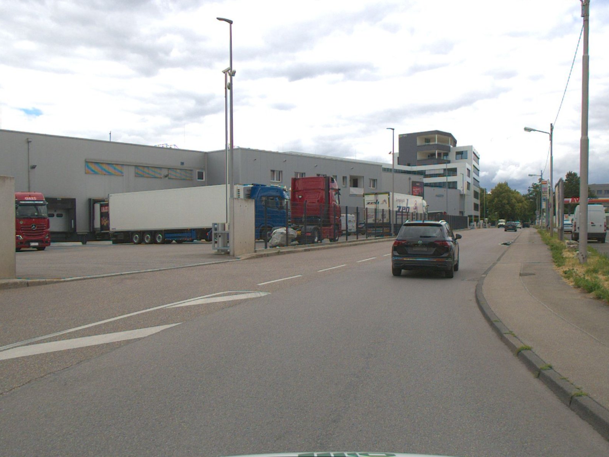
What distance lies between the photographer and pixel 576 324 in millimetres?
8426

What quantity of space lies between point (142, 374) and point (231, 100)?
20341mm

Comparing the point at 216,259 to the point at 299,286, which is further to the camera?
the point at 216,259

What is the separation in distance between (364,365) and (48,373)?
325 centimetres

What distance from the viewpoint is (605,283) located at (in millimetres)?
12902

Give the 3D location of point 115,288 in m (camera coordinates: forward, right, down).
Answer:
(13.46, -4.10, 1.24)

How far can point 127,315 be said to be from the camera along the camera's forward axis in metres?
9.83

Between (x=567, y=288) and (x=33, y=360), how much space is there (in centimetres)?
1049

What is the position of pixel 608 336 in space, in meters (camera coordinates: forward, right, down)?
(7.66, 3.82, 1.29)

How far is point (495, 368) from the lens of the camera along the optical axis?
21.7ft

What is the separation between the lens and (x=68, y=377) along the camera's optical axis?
5.95 m

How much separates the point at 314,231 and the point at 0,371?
27.2m

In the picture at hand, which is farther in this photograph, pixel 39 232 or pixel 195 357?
pixel 39 232

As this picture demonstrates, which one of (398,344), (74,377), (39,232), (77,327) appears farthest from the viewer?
(39,232)

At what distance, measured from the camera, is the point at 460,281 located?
16.6 m

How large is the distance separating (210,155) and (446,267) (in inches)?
2357

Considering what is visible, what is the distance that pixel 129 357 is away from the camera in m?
6.84

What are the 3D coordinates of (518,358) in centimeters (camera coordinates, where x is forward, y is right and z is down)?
(706, 247, 142)

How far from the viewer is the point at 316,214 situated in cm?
3759

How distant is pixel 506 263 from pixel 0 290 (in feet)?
51.6

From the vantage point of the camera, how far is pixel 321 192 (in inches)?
1475

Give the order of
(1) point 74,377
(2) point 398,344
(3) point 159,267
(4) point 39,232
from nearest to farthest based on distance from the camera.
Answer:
(1) point 74,377, (2) point 398,344, (3) point 159,267, (4) point 39,232

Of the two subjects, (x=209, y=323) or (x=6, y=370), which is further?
(x=209, y=323)
